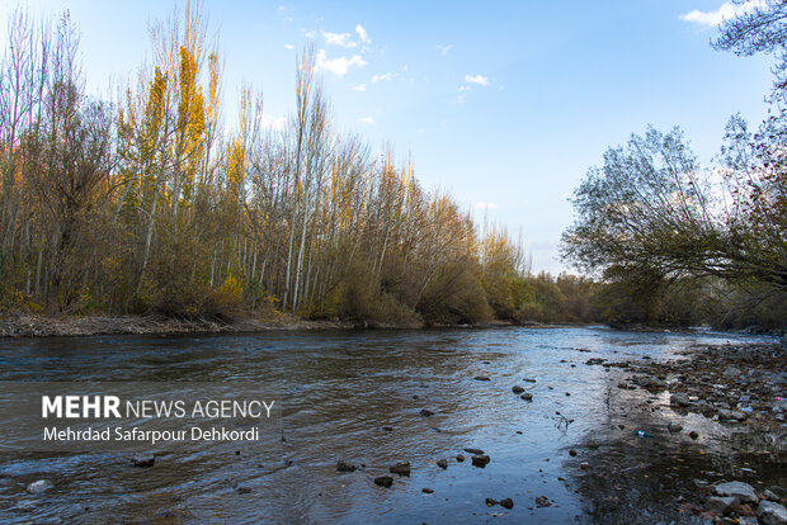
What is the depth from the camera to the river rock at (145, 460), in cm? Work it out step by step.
Opposite edges: (131, 463), (157, 460)
Real size parallel to the image plane ≈ 26.6 cm
Size in pixels = √((157 − 131)² + (463 − 460)²) = 26 px
Focal length ≈ 440 px
Distance from the camera = focal length × real size ÷ size in pixels = 440 × 26.6 ÷ 26 = 450.2 cm
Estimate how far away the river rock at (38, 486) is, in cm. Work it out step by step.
Opposite edges: (27, 490), (51, 482)
Real size parallel to the image plane ≈ 22.4 cm
Size in pixels = √((51 − 27)² + (490 − 482)²) = 25 px
Distance from the camera = focal length × real size ÷ size in pixels = 440 × 22.4 ÷ 25 = 394.2 cm
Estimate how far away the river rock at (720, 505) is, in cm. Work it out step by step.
Opposite edges: (705, 503), (739, 504)
Real size parallel to the image plane ≈ 29.3 cm
Size in pixels = √((739 − 705)² + (504 − 503)²) = 34 px
Distance from the camera = focal length × real size ÷ size in pixels = 440 × 29.3 ÷ 34 = 379.2 cm
